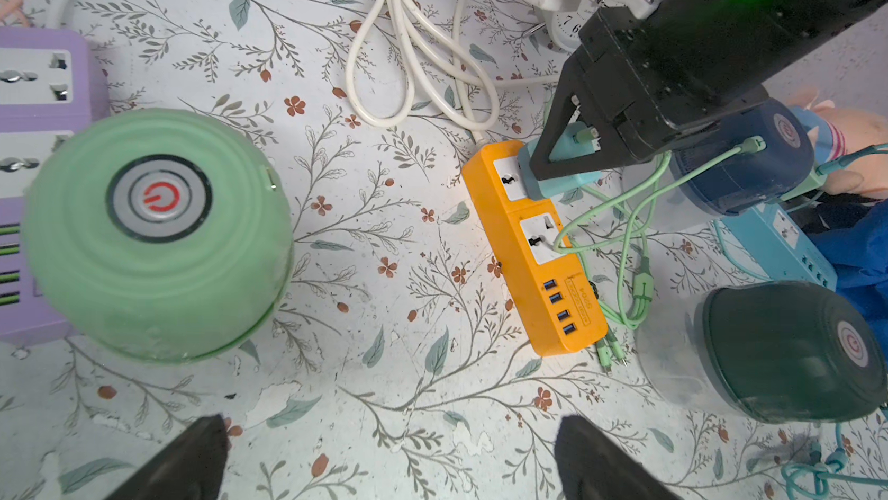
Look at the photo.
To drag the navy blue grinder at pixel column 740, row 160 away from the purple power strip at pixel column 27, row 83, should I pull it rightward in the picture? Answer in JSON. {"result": "yes"}
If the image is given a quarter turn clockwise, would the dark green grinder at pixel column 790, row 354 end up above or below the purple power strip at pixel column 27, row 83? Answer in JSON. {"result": "below"}
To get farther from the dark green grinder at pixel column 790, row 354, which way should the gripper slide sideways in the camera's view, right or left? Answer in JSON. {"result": "left"}
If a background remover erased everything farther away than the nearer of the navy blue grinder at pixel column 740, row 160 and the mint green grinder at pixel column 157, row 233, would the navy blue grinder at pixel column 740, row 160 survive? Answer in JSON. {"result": "no"}
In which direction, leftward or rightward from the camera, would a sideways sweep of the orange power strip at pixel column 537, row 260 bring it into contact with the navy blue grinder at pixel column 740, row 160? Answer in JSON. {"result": "rightward"}
